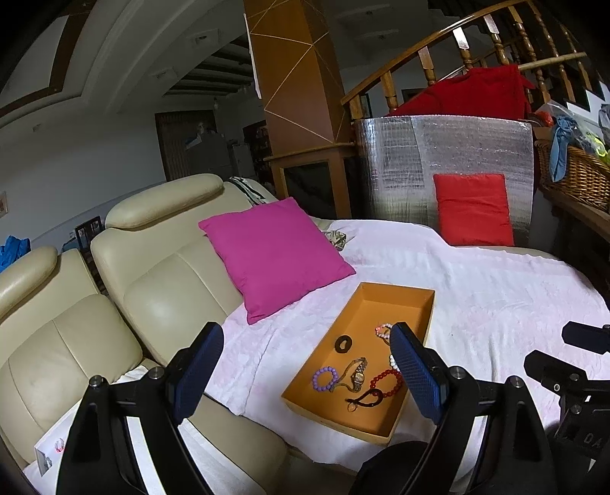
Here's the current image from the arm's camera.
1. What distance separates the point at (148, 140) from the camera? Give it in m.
3.107
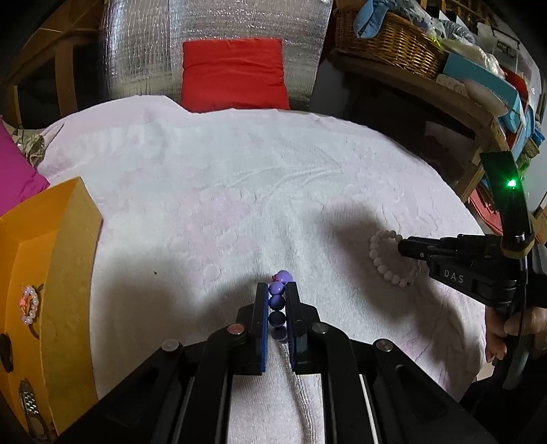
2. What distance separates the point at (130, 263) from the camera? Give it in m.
0.169
